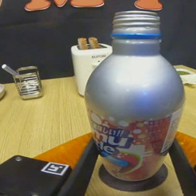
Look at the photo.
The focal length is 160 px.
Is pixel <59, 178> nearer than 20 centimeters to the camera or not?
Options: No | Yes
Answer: Yes
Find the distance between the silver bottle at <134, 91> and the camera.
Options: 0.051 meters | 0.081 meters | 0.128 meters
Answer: 0.081 meters
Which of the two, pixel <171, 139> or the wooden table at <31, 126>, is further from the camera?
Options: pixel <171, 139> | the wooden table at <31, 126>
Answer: the wooden table at <31, 126>
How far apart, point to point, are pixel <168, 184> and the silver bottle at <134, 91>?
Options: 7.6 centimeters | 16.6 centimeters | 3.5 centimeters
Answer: 16.6 centimeters
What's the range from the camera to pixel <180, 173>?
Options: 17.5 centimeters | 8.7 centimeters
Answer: 8.7 centimeters
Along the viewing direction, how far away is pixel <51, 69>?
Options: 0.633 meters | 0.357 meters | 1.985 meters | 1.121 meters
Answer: 0.633 meters
